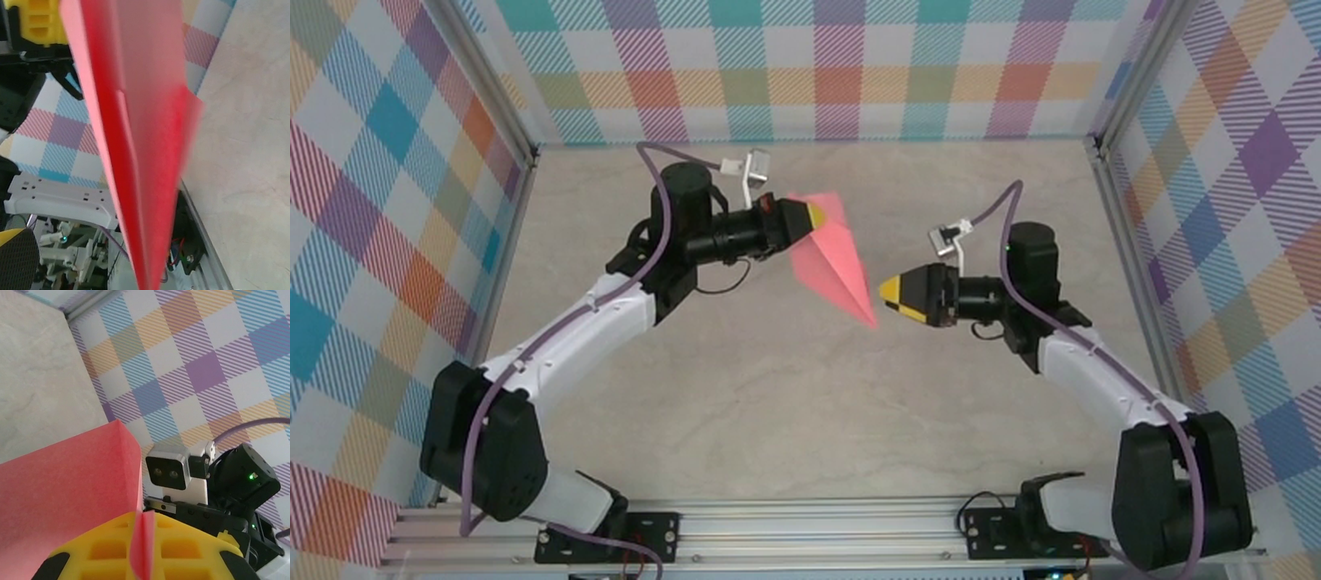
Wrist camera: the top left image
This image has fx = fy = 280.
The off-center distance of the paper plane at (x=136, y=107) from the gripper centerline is 13 mm left.
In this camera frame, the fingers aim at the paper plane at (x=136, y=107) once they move up.
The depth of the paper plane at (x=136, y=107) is 104 mm.
